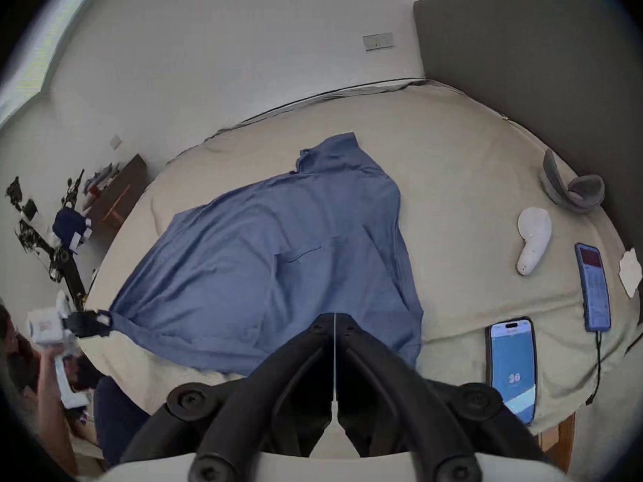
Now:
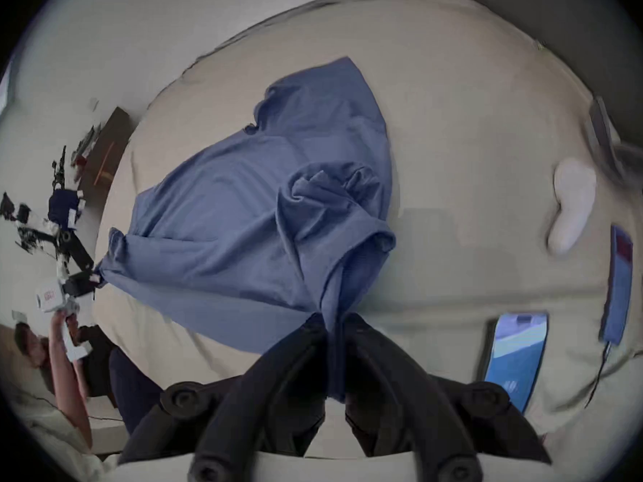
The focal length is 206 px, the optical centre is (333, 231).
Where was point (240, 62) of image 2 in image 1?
[265, 143]
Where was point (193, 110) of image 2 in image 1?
[221, 178]
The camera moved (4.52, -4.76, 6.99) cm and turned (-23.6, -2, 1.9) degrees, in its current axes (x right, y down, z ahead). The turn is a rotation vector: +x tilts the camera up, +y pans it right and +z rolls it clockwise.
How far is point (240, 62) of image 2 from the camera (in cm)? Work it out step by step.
Same point in image 1: (265, 143)
Lens distortion: too large to triangulate
Depth ≈ 48.1 cm
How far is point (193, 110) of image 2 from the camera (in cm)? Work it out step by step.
Same point in image 1: (221, 178)
Lens distortion: too large to triangulate
Depth ≈ 46.7 cm
